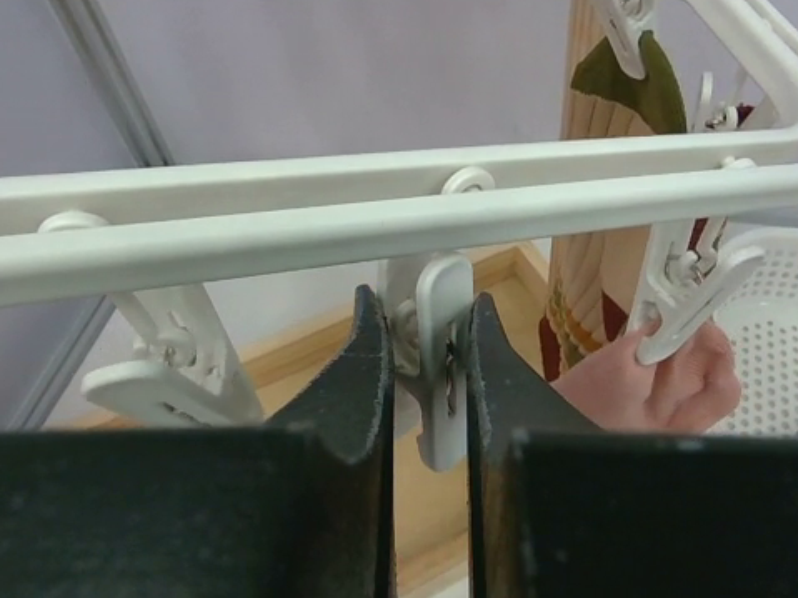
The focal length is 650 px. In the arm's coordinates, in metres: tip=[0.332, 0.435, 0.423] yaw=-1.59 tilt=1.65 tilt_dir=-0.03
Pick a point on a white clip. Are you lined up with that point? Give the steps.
White clip: at (625, 15)
Spot straight below the gripper: (434, 307)
Gap right in the picture ≈ 0.078 m
Gap up in the picture ≈ 0.159 m
Picture right, in the arm's axes = (cos(yaw), sin(yaw)) = (cos(-1.59), sin(-1.59)) = (-0.019, -1.000)
Picture up, in the arm's axes = (-sin(yaw), cos(yaw)) = (1.000, -0.019)
Move = gap right × picture right + gap up × picture up = 0.078 × (-0.019, -1.000) + 0.159 × (1.000, -0.019) = (0.158, -0.081) m
New position = tip + move = (0.332, 0.435) + (0.158, -0.081) = (0.490, 0.354) m
Distance to move = √(0.158² + (-0.081)²) = 0.178 m
Lined up (within 0.02 m)? 0.178 ≥ 0.02, so no
